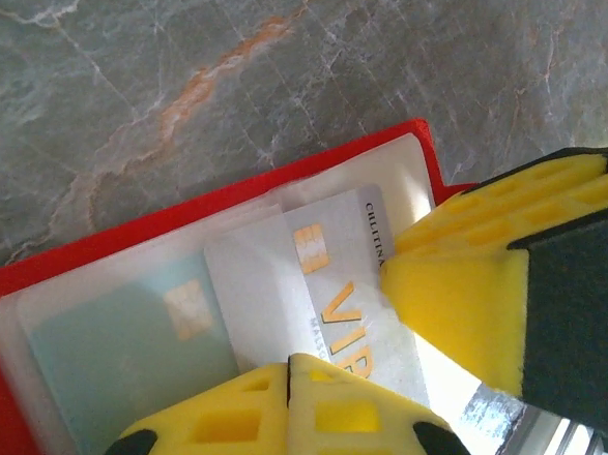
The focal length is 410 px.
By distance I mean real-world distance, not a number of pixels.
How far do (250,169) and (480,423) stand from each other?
147mm

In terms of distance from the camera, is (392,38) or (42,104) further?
(392,38)

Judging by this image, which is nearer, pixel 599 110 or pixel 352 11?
pixel 352 11

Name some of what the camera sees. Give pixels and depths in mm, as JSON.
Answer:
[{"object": "teal-green credit card", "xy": [120, 352], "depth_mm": 76}, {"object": "red card holder", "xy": [224, 200], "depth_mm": 98}, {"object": "whitish-grey credit card", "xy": [306, 290], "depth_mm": 100}]

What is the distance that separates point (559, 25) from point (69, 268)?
1.039 feet

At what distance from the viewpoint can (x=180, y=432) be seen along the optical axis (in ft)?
0.199

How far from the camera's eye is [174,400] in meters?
0.082

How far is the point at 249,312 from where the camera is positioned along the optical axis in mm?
91

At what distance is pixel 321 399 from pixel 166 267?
39mm

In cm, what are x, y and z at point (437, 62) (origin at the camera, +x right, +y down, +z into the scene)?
(5.5, -6.8, 17.0)

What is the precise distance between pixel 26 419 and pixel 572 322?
10.4 cm

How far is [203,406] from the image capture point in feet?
0.227

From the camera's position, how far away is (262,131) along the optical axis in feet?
0.362

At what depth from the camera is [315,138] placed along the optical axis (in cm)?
12.3

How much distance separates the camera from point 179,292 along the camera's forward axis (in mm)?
82

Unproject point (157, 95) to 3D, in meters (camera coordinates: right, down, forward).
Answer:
(-0.033, -0.030, 0.092)

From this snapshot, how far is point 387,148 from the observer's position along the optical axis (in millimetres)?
131
